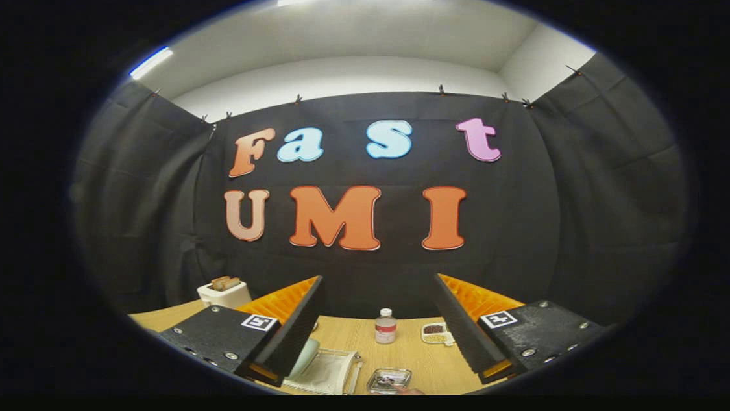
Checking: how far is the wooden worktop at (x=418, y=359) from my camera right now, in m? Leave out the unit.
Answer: 0.459
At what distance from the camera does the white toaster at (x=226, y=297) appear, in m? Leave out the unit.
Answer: 0.570
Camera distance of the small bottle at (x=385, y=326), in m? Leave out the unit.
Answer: 0.546
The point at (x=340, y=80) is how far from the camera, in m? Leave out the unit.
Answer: 1.768
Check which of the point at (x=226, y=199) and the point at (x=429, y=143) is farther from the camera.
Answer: point at (x=226, y=199)
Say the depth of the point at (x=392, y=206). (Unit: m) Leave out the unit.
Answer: 0.824
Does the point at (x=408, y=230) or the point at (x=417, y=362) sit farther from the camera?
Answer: point at (x=408, y=230)
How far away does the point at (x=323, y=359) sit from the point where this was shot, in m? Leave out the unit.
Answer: 0.467
